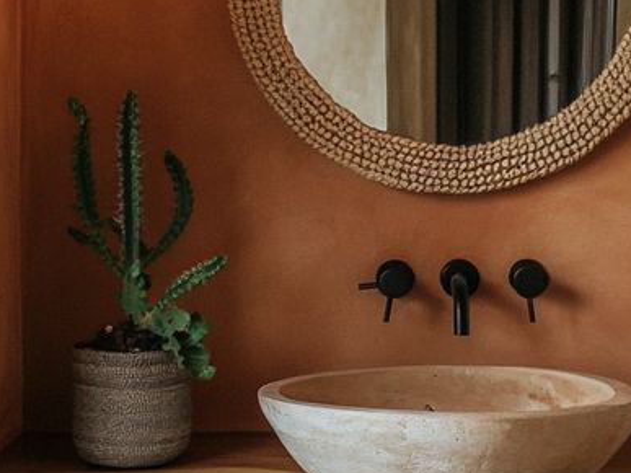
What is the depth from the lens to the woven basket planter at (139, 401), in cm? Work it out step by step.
Opposite edges: (132, 351), (132, 470)
Actual size across the view ~ 18.1 cm
Size in pixels = 470 - 351 = 119 px
Focal length ~ 1690 px
Depth = focal length * actual size / size in pixels = 1690 * 18.1 / 119 = 257.1 cm
